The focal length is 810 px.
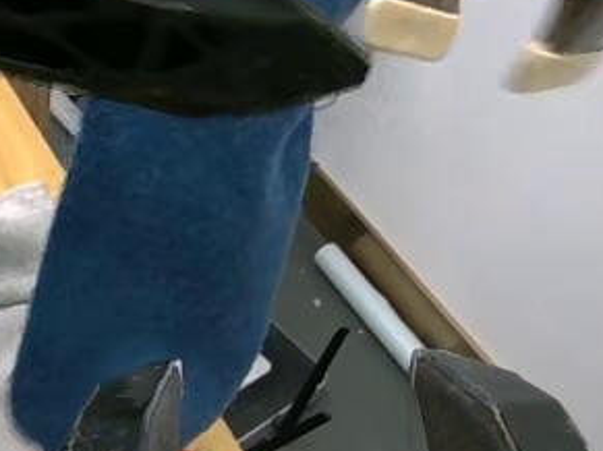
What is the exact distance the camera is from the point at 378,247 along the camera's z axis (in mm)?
1357

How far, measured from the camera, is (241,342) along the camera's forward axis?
0.222 m

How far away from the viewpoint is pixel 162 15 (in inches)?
4.50

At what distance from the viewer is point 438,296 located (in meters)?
1.281

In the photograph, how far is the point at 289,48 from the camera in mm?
125

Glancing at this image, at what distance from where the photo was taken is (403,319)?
1.323m

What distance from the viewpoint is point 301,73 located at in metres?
0.128

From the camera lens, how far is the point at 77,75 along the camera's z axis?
120mm
